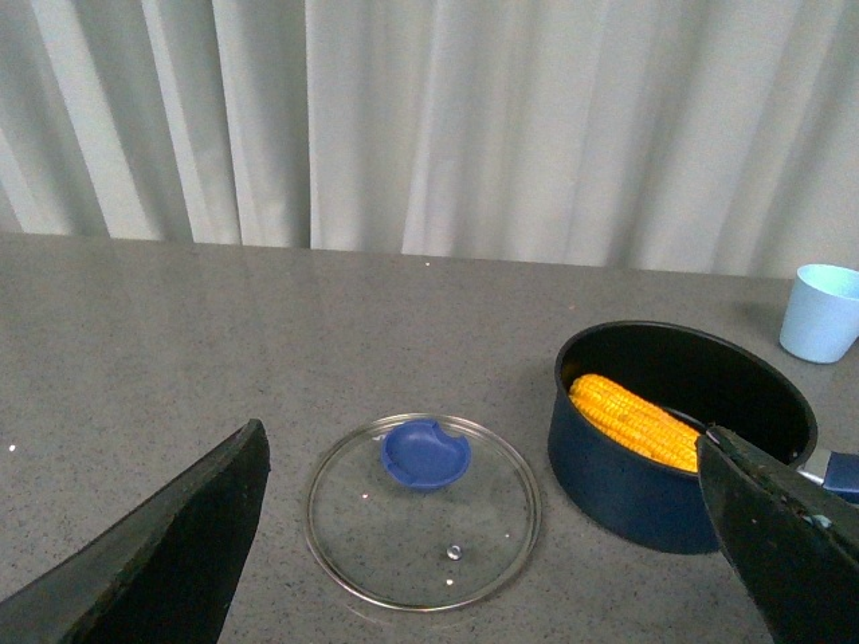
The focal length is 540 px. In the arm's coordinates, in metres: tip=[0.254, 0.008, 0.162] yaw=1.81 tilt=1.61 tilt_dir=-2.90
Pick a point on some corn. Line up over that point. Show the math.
Corn: pixel (624, 416)
Where the gripper would land: below the image
Gap right in the image ≈ 0.140 m
Gap up in the image ≈ 0.235 m
Image right, in the arm's axes = (cos(yaw), sin(yaw)) = (cos(1.81), sin(1.81)) = (-0.237, 0.972)
Image up, in the arm's axes = (-sin(yaw), cos(yaw)) = (-0.972, -0.237)
Move = gap right × image right + gap up × image up = 0.140 × (-0.237, 0.972) + 0.235 × (-0.972, -0.237) = (-0.262, 0.080) m
Goal = tip + move = (0.254, 0.008) + (-0.262, 0.080) = (-0.008, 0.088) m
Distance to move = √((-0.262)² + 0.080²) = 0.274 m
Lined up before moving (within 0.02 m)? 0.274 ≥ 0.02, so no
